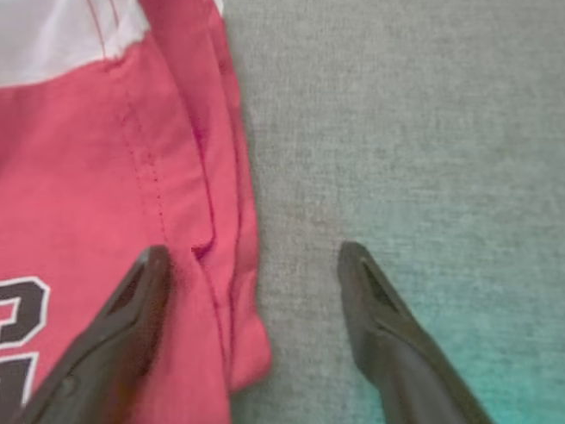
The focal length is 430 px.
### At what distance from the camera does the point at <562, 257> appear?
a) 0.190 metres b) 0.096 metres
b

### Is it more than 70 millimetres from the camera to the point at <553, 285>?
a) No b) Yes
b

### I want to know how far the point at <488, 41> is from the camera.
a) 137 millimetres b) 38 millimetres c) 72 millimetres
a

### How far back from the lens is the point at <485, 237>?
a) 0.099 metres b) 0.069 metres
a

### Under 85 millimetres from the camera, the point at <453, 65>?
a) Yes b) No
b

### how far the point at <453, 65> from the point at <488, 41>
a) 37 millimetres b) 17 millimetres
b

